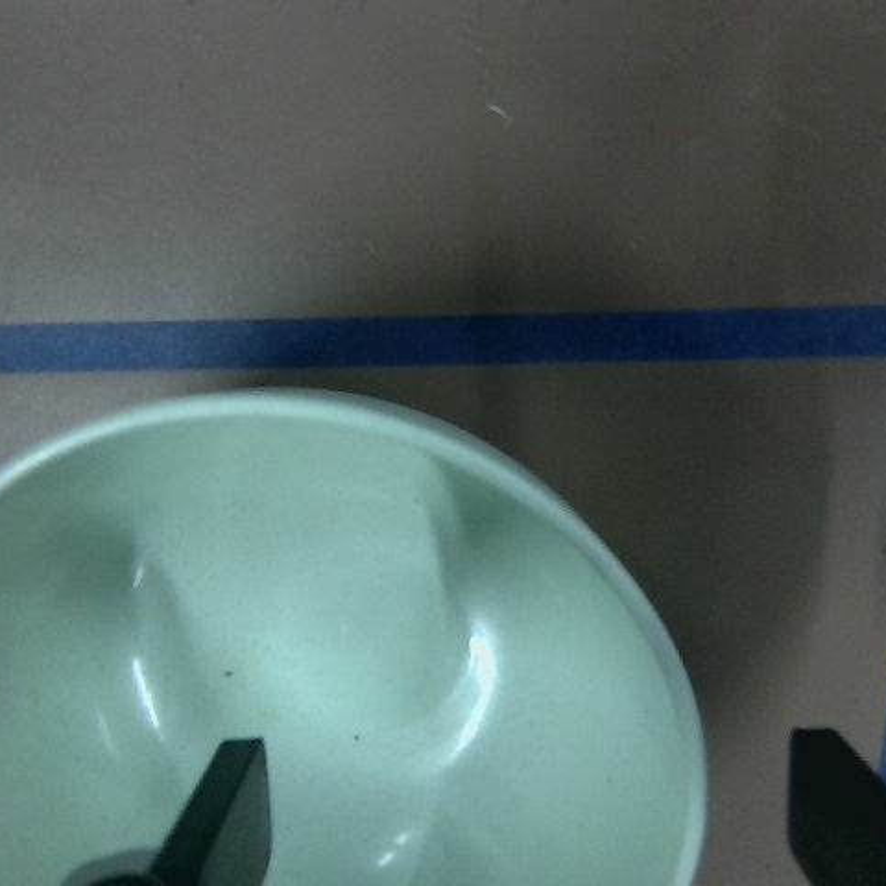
> Can you tell how far the green bowl at column 318, row 573 is from the camera?
[1] 8.4 centimeters [2] 39.9 centimeters [3] 18.3 centimeters
3
> Tell me whether the green bowl at column 318, row 573 is left or right of the end effector.
[1] left [2] right
1
> Up or down from the gripper's aim in the wrist cam: how far to the green bowl at column 318, row 573?
[1] 2.7 centimeters up [2] 2.7 centimeters down
1
